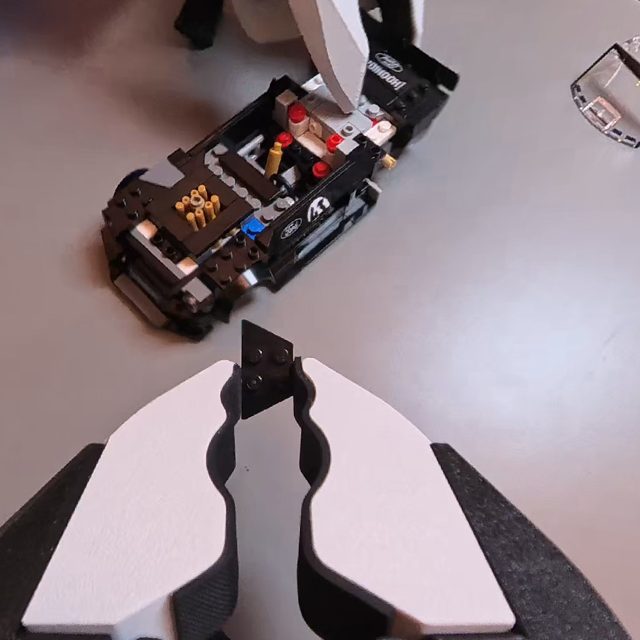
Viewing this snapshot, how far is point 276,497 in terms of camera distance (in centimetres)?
17.7

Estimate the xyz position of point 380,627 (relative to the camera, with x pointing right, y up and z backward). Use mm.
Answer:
(8, -43, -61)

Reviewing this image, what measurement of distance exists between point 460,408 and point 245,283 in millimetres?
103

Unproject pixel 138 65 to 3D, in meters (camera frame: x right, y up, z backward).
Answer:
(-0.101, 0.134, -0.275)

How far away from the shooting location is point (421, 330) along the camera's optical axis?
0.704 feet

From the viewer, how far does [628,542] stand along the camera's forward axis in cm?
18.0

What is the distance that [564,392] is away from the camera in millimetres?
206

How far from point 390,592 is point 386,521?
0.013m

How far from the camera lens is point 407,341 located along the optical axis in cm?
21.2

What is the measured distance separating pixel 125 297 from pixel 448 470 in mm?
172

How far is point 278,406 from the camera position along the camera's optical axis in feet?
0.636

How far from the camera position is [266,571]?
164 mm

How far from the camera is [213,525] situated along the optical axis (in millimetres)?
71

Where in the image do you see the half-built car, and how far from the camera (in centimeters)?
[255, 198], 21.1 centimeters

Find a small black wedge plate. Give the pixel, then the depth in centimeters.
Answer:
(262,368), 14.1 centimeters
